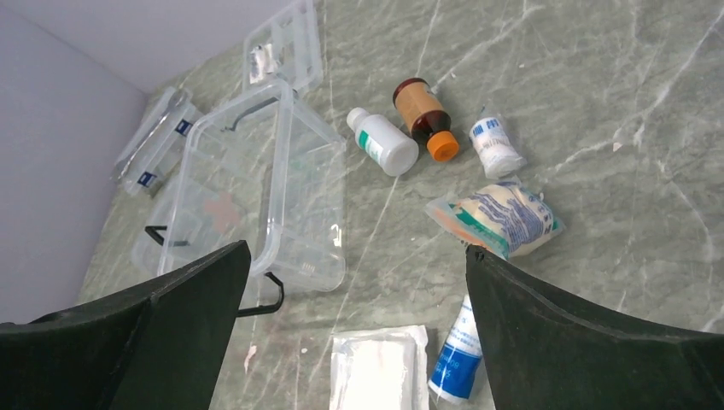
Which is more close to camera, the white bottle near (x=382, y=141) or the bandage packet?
the bandage packet

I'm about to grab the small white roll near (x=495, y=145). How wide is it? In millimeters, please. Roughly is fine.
around 32 millimeters

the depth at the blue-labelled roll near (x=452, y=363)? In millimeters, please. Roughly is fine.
around 294 millimeters

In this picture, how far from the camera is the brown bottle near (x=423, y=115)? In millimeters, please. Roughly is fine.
around 383 millimeters

